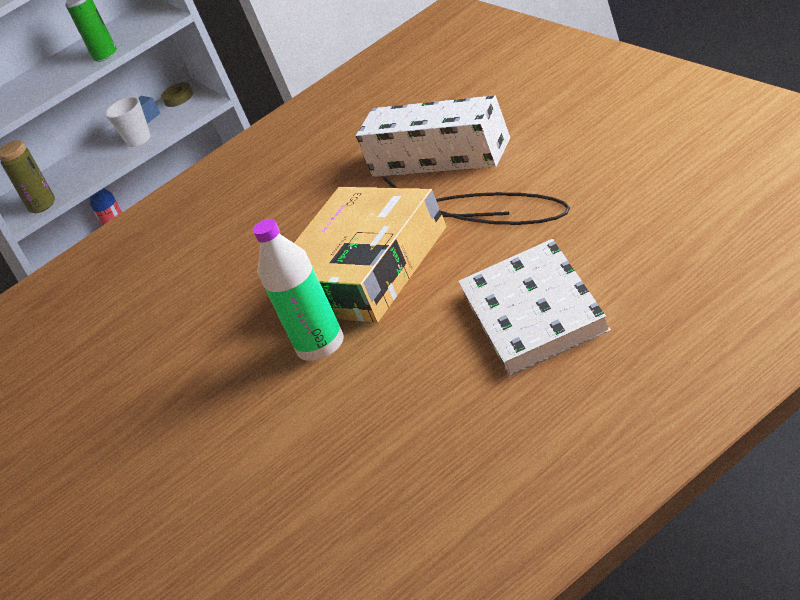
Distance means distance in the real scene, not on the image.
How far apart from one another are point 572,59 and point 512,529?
0.971 m

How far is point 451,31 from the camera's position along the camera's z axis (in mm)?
2648

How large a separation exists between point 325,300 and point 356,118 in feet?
1.864

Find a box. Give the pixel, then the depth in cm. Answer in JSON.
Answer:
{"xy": [370, 246], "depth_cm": 209.6}

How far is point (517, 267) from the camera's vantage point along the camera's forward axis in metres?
2.025

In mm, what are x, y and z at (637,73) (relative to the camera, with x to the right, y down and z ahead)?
(347, -331, 2344)

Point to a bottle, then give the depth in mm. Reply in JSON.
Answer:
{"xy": [296, 294], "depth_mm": 1994}

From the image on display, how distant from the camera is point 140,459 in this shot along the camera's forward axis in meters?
2.013

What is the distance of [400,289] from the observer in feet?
6.922

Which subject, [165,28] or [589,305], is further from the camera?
[165,28]

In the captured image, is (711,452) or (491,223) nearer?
(711,452)

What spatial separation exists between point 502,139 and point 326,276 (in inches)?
15.05

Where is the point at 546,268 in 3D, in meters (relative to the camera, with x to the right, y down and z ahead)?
(0.183, -0.039, 2.002)

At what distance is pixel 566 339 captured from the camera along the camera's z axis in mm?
1894

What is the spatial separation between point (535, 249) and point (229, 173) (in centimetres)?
66.5

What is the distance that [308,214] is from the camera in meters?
2.343

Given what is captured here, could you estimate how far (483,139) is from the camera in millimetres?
2247

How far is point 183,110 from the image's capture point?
341.3 centimetres

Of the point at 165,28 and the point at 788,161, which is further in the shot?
the point at 165,28
